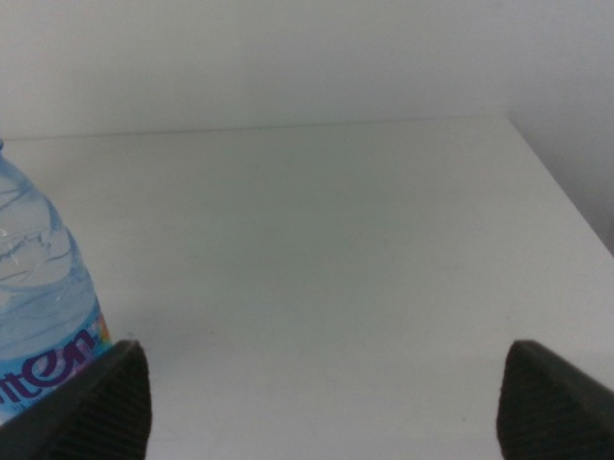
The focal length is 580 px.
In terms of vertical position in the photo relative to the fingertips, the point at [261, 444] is further down.
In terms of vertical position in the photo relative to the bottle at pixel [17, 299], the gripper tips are further down.
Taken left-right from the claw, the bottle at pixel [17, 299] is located 12.6 cm left.
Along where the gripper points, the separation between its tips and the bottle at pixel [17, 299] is 12.3 cm.
